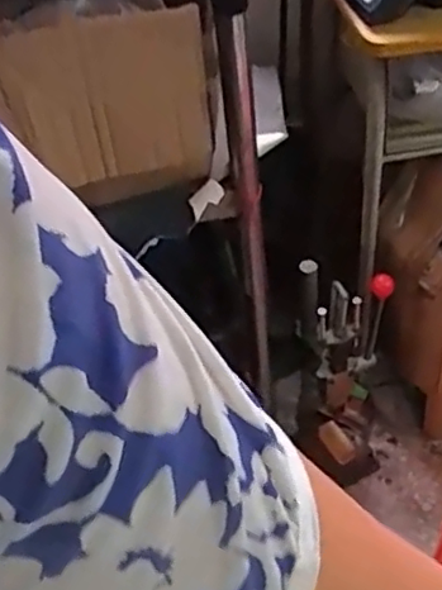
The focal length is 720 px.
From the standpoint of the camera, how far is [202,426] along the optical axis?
0.653ft

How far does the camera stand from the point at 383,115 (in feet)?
3.651

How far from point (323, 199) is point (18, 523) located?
1.215 m

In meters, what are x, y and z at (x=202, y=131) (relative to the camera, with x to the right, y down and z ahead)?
(-0.018, -0.183, 0.883)

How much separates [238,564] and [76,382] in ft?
0.225

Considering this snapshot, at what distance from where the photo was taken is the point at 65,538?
178mm

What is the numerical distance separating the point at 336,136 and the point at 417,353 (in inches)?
16.03

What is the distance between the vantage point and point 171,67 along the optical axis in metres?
0.854

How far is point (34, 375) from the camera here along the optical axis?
162 millimetres

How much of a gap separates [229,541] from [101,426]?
2.00 inches

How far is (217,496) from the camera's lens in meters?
0.195

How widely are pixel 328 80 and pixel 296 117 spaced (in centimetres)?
9.0

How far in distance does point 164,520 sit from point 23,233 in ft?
0.262

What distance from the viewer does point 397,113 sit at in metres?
1.096

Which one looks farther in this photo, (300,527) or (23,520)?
(300,527)

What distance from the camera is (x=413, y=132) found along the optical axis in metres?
1.113

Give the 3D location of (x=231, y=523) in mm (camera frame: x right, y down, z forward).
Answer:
(3, 64, 193)

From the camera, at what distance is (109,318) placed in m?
0.182

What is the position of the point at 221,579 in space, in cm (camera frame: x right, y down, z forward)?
(0.0, 7.9, 19.1)
